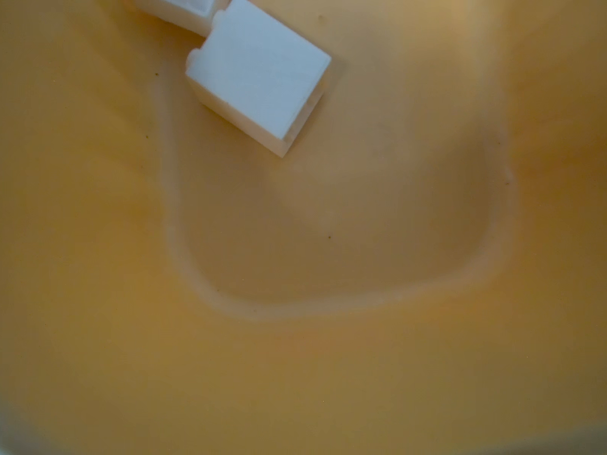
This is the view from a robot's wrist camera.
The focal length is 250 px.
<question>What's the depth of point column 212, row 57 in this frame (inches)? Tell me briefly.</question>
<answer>The estimated depth of point column 212, row 57 from the camera is 3.3 in.</answer>
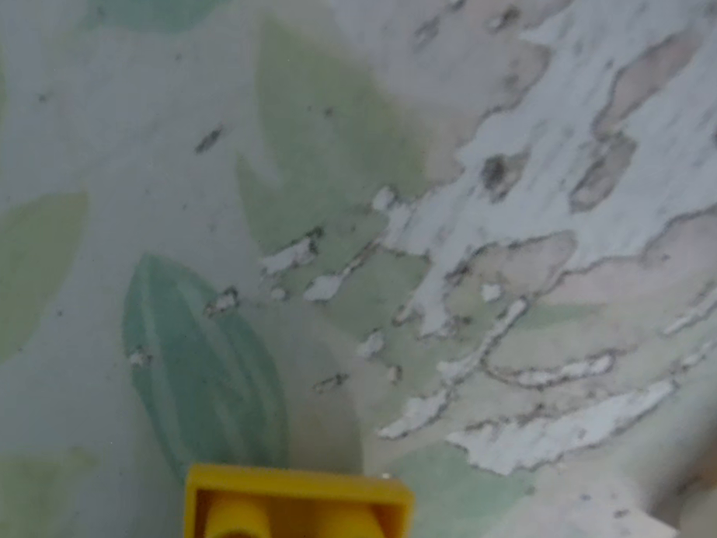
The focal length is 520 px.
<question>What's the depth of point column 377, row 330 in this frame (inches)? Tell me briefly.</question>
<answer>The estimated depth of point column 377, row 330 from the camera is 3.4 in.</answer>
